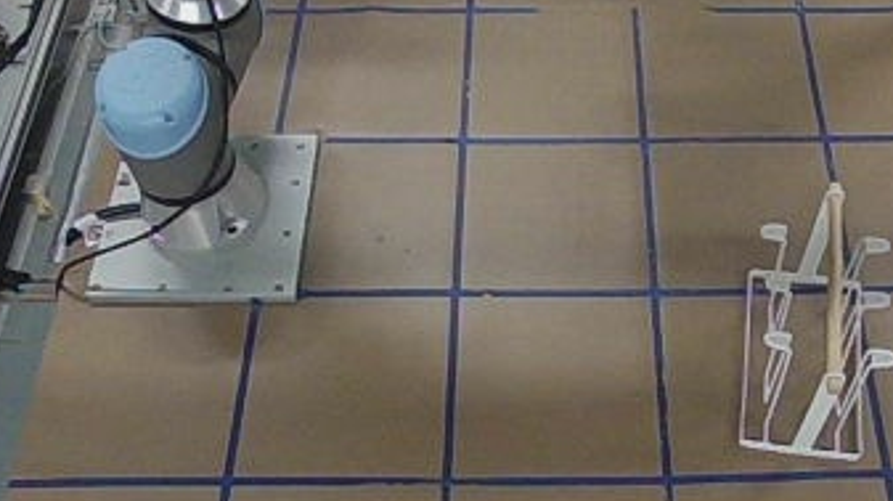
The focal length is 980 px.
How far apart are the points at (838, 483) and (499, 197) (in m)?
0.542
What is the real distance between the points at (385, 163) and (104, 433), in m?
0.478
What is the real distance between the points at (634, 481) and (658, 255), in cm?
29.8
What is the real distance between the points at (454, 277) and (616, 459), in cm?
30.5
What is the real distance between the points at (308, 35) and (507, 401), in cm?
65.0
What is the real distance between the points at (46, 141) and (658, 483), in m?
1.942
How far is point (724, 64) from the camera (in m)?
1.365
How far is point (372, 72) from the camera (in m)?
1.357
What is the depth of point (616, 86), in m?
1.346
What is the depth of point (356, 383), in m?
1.121
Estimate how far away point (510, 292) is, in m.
1.181
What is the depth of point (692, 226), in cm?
122.2
